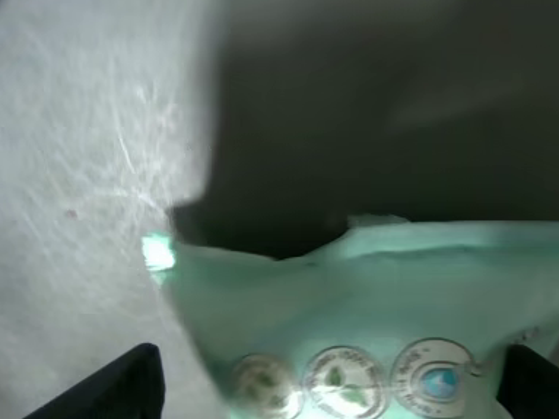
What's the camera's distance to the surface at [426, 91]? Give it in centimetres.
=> Somewhere near 8.2 centimetres.
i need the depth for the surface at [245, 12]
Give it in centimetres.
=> Estimated at 7.9 centimetres.
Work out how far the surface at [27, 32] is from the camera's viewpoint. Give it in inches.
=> Its depth is about 3.4 inches.
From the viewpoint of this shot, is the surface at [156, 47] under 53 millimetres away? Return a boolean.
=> false
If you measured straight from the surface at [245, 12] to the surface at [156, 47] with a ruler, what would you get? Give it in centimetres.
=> Approximately 1.7 centimetres.
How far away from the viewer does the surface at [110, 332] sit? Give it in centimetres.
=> Its depth is about 11.4 centimetres.
